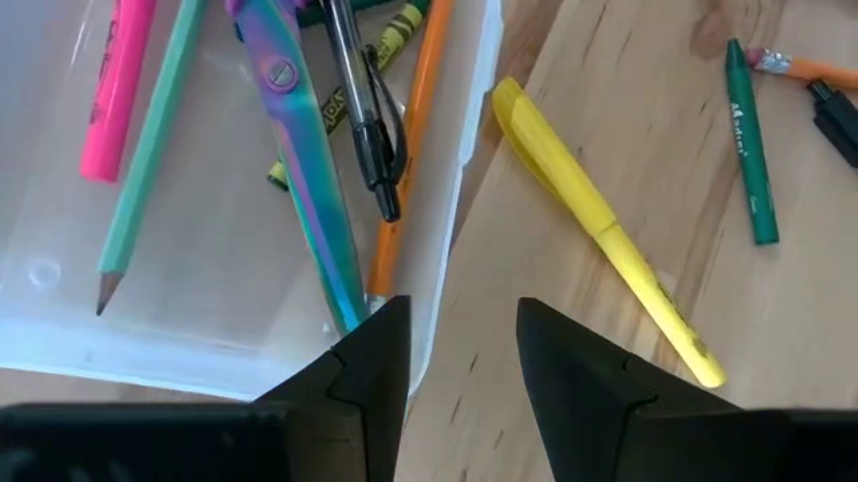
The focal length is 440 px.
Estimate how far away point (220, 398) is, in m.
0.136
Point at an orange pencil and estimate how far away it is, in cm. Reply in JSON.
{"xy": [380, 287], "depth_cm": 14.3}
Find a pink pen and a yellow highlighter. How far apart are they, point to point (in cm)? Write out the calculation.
Pink pen: at (126, 26), depth: about 13.1 cm
Yellow highlighter: at (540, 149), depth: about 15.2 cm
Difference across the image: about 13.6 cm
Depth difference = 15.2 - 13.1 = 2.1 cm
Total distance = sqrt(difference across the image^2 + depth difference^2) = sqrt(13.6^2 + 2.1^2) = 13.8 cm
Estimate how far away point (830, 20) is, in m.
0.199
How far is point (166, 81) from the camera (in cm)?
13.5
